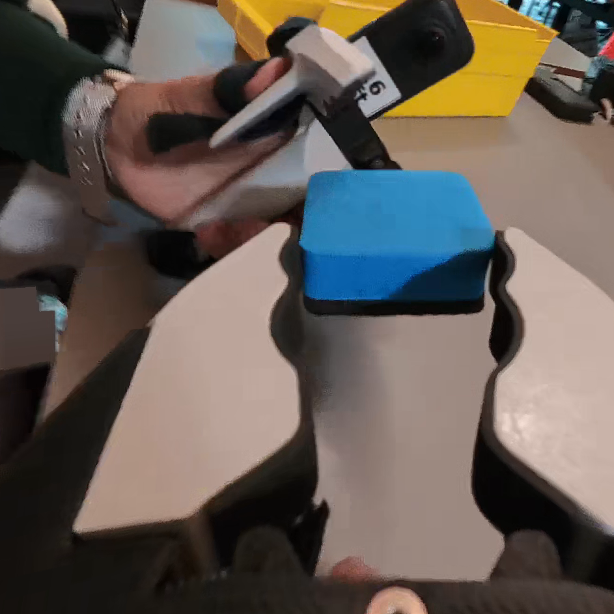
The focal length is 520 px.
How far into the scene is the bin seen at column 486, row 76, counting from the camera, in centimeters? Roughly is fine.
50 cm

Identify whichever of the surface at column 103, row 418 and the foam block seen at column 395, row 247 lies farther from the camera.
the foam block seen at column 395, row 247

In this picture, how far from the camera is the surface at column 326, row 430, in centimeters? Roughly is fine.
24 cm

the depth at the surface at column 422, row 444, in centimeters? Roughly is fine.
24 cm

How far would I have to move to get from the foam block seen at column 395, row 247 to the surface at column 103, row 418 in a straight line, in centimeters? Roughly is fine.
7 cm

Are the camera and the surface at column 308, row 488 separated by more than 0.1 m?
no

